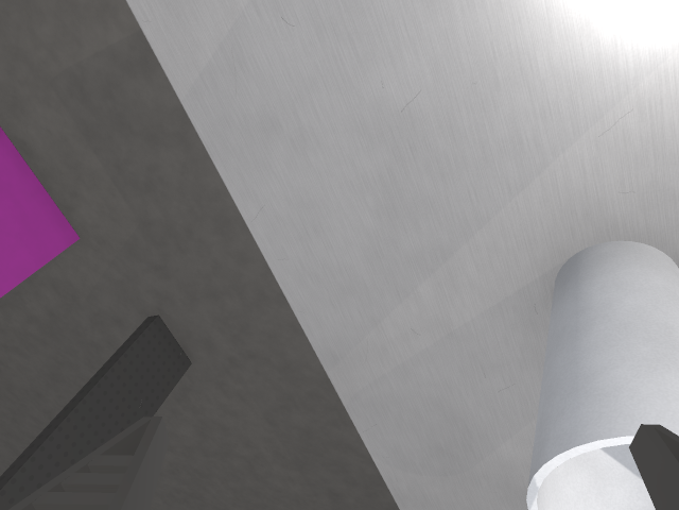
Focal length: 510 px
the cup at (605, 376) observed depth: 6.1 inches
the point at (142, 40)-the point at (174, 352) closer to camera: the point at (142, 40)
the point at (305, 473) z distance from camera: 62.5 inches
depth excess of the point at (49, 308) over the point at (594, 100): 51.9 inches
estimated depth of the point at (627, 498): 7.2 inches
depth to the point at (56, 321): 60.6 inches
